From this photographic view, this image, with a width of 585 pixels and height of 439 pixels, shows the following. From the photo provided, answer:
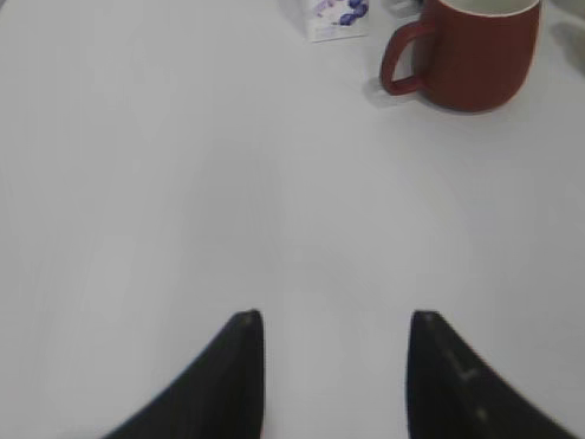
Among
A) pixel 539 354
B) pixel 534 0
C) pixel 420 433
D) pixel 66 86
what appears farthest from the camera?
pixel 66 86

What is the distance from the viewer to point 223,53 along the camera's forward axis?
0.503m

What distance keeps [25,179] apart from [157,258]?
0.408 feet

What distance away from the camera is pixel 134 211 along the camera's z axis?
0.390m

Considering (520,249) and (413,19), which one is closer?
(520,249)

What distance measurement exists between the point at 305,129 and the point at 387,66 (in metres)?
0.075

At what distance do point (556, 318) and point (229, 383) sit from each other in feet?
0.929

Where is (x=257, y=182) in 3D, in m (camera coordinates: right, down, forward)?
(-0.024, -0.025, 0.401)

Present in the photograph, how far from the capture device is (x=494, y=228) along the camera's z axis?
365 millimetres

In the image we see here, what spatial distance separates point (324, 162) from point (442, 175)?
0.083 meters

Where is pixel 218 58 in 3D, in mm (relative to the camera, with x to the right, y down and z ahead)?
(-64, -138, 499)

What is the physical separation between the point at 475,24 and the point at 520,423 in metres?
0.356

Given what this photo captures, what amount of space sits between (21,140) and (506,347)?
36.2cm

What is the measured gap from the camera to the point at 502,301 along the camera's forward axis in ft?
1.090

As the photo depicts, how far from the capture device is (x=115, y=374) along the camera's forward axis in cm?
31.7

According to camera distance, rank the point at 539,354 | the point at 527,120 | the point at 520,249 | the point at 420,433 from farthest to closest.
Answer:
the point at 527,120 → the point at 520,249 → the point at 539,354 → the point at 420,433

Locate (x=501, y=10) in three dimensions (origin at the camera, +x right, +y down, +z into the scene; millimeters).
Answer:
(161, -161, 437)

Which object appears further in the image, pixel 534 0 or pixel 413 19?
pixel 413 19

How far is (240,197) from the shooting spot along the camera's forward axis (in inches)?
15.49

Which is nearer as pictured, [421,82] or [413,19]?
[421,82]

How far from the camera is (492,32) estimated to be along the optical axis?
0.383 m

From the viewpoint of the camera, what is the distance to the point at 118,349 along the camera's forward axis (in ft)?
1.068

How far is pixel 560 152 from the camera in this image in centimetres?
40.7
